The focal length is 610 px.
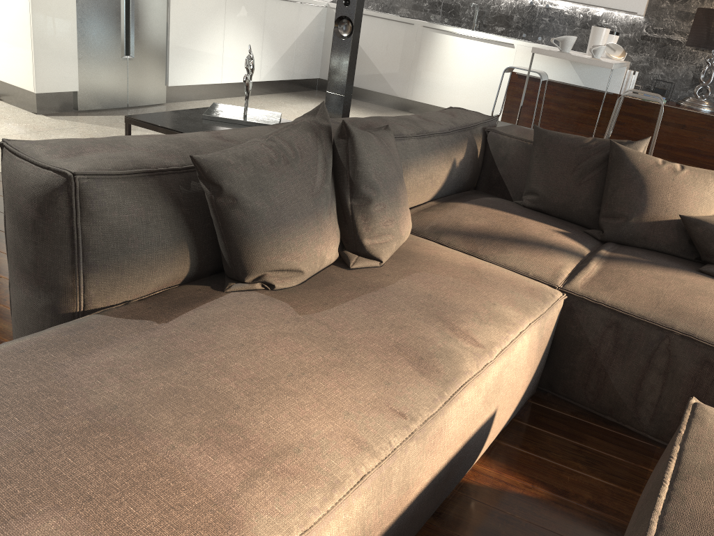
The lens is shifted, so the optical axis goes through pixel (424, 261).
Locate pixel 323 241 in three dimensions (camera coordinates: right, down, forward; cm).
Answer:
(-25, -5, 155)

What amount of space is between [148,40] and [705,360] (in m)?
4.68

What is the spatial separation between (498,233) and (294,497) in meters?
1.39

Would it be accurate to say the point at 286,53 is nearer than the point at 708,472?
No

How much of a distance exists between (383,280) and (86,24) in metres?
3.84

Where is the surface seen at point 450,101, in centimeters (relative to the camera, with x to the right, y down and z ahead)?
(30, -180, 689)

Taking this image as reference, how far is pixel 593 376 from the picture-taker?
188 centimetres

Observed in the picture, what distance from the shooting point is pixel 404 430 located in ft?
3.66

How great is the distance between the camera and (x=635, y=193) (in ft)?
7.43

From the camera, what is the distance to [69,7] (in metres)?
4.06

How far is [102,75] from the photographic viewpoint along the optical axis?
14.6 feet

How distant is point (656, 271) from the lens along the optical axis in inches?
79.5

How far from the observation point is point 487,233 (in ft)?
7.02

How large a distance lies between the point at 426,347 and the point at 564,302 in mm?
687

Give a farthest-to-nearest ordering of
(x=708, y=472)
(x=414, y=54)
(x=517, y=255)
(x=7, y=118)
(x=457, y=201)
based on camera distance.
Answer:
(x=414, y=54) > (x=7, y=118) > (x=457, y=201) > (x=517, y=255) > (x=708, y=472)

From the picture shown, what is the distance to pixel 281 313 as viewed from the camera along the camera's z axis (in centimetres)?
134

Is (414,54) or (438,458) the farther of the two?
(414,54)

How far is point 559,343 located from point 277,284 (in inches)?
36.1

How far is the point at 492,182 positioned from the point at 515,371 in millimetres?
1363

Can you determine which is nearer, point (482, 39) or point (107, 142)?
point (107, 142)

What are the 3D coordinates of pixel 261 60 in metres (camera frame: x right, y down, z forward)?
(-1.64, -2.03, 6.19)

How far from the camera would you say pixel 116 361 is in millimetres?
1099

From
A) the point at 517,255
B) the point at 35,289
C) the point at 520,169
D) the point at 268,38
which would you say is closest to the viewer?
the point at 35,289
